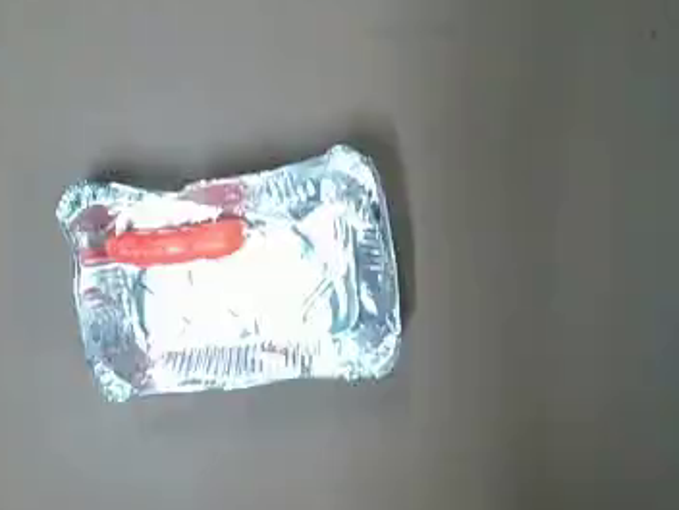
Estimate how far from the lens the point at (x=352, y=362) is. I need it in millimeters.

538 mm

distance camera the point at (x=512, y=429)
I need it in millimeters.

574 mm

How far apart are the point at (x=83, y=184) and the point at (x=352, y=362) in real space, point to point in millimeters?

222 mm

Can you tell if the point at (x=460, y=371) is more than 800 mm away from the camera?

no

